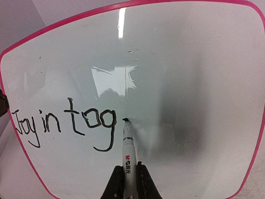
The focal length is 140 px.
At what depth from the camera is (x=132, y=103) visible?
0.454 ft

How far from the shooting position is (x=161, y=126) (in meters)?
0.14

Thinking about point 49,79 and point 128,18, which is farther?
point 49,79

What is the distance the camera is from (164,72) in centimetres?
12.6

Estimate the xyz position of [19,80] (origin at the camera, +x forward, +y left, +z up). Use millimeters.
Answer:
(150, 147, 26)

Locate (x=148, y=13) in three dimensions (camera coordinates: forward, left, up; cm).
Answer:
(11.0, -1.6, 7.8)

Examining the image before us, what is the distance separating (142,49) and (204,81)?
2.59 inches

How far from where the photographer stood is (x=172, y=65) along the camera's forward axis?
123 millimetres

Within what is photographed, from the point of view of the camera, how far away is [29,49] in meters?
0.13

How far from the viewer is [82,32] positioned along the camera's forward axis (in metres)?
0.12

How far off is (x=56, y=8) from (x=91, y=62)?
64.0 cm

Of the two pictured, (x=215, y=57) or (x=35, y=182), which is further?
(x=35, y=182)

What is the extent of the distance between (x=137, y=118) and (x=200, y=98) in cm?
6.6

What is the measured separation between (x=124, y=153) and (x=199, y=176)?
121 millimetres

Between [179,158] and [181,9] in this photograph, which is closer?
[181,9]

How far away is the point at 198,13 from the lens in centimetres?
10.3

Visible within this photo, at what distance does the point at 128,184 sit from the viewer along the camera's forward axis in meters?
0.07
